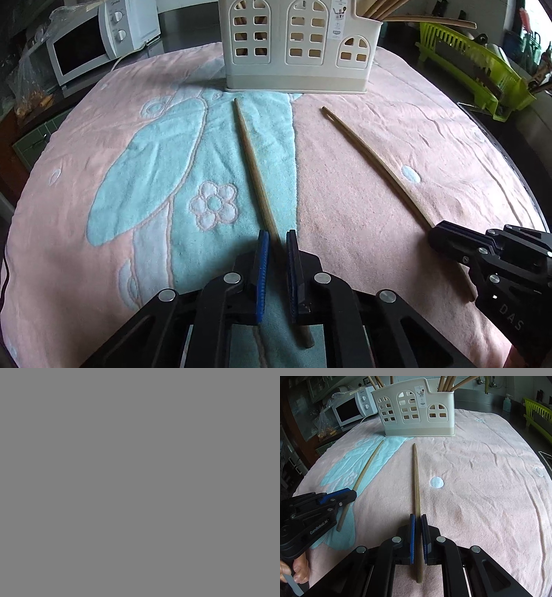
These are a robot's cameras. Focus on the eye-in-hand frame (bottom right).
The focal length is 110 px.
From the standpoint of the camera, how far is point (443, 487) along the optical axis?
151 millimetres

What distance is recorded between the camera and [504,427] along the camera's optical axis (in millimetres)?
262

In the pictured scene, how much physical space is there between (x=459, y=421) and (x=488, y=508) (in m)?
0.29

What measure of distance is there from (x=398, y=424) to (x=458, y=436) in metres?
0.15

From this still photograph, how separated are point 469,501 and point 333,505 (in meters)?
0.17

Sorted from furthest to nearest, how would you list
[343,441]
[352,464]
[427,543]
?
1. [343,441]
2. [352,464]
3. [427,543]

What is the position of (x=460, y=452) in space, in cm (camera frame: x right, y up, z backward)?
(8.3, 6.2, -19.2)

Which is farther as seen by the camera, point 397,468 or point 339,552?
point 397,468

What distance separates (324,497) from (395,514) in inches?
4.40

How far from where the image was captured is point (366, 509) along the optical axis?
15.1cm

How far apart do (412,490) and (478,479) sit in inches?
3.86

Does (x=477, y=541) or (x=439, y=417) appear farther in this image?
(x=439, y=417)

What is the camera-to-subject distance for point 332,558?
0.10 m

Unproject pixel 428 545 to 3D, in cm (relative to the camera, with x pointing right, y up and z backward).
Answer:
(0.9, -4.0, -6.9)

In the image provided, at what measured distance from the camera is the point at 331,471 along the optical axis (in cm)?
24.4

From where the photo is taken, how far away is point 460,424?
11.21 inches

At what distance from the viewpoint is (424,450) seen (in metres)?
0.21

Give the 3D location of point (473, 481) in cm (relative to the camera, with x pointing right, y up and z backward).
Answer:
(8.1, 0.8, -14.8)

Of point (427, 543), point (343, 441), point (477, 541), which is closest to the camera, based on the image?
point (427, 543)

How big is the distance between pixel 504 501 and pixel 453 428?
0.19 metres

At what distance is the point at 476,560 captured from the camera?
5.0 cm

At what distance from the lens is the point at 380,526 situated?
0.13 meters
